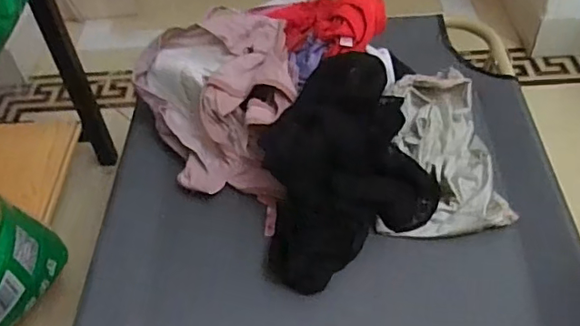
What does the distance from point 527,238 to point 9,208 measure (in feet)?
2.076

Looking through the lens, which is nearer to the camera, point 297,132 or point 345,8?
point 297,132

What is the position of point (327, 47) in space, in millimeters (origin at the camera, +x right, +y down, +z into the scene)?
(46, -141, 681)

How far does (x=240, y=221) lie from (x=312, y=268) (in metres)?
0.124

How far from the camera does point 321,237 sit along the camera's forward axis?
0.600 metres

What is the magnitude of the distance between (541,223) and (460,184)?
98mm

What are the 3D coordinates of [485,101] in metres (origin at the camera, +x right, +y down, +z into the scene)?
(0.266, -0.083, 0.757)

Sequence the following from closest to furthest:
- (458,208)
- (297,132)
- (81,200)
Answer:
1. (297,132)
2. (458,208)
3. (81,200)

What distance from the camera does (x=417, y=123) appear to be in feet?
2.257

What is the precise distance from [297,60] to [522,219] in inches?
12.87

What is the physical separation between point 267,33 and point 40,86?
2.602 ft

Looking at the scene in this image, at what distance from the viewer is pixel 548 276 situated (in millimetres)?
587

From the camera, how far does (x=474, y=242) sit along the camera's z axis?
0.645 meters

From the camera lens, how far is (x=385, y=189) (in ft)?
2.171

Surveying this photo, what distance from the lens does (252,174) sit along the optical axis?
0.702 metres

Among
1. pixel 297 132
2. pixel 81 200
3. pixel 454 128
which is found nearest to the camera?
pixel 297 132

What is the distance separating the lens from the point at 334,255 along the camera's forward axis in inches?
23.74

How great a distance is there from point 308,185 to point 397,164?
136 mm

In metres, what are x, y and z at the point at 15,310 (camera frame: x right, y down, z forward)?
(-0.352, 0.189, 0.713)

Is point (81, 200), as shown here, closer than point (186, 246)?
No

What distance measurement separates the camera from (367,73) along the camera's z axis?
661 mm

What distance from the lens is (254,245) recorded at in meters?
0.674

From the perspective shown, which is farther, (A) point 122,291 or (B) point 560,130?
(B) point 560,130
